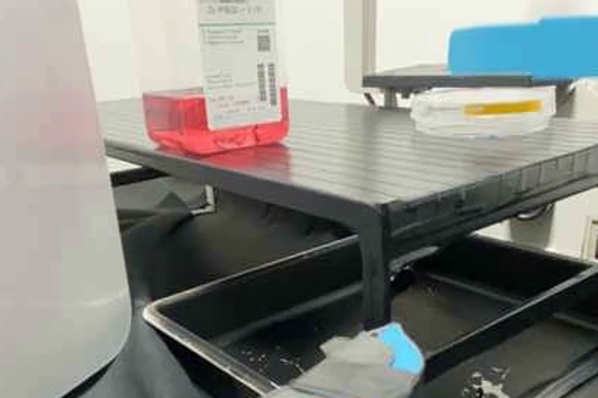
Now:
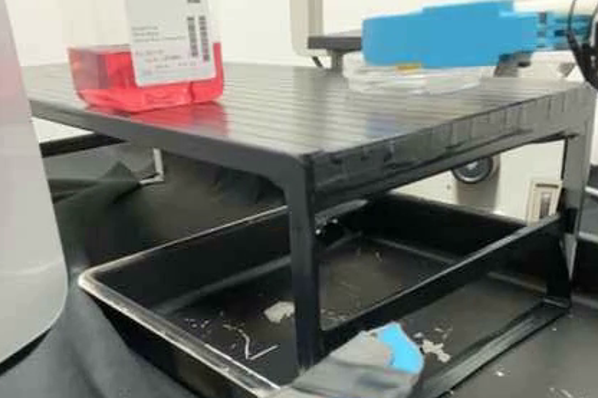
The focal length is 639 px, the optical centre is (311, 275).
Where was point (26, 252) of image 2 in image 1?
[96, 285]
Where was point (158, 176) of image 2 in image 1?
[209, 206]
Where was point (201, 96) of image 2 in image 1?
[266, 139]
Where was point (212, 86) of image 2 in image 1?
[276, 129]
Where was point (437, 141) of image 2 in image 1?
[507, 188]
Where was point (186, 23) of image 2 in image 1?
[256, 70]
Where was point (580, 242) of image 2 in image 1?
out of view
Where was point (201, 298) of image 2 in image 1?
[258, 331]
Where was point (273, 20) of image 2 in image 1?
[323, 55]
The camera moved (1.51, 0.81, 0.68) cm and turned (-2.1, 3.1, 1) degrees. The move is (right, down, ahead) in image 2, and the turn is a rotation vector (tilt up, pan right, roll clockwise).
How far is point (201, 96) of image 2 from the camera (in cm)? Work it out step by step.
Match in image 1: (266, 139)
Lens distortion: small
Corrected for the turn = (266, 139) rotated by (2.1, -3.1, -1) degrees = (228, 115)
Shift in x = 228 - 201 = 27 px
Pixels from centre = 228 - 311 = -83 px
Depth = (focal length * move right - pixels from centre * move ahead) / shift = (639 * 1.51 - (-83) * 0.68) / 27 = (964.89 - (-56.44)) / 27 = 1021.33 / 27 = 37.8 cm
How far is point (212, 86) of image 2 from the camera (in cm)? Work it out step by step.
Match in image 1: (276, 129)
Lens distortion: small
Corrected for the turn = (276, 129) rotated by (2.1, -3.1, -1) degrees = (238, 104)
Shift in x = 238 - 212 = 26 px
Pixels from centre = 238 - 311 = -73 px
Depth = (focal length * move right - pixels from centre * move ahead) / shift = (639 * 1.51 - (-73) * 0.68) / 26 = (964.89 - (-49.64)) / 26 = 1014.53 / 26 = 39.0 cm
